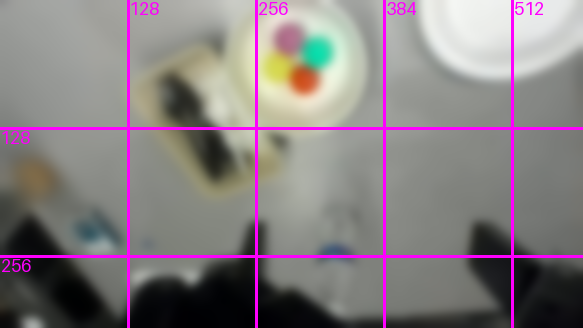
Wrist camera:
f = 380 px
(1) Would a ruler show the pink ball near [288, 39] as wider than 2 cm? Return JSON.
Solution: {"result": true}
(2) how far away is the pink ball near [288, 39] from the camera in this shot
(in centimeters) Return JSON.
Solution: {"result_cm": 47.1}
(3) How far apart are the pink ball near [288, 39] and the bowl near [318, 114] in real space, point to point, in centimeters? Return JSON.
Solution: {"result_cm": 10.6}
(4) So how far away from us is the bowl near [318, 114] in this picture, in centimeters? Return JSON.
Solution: {"result_cm": 52.0}
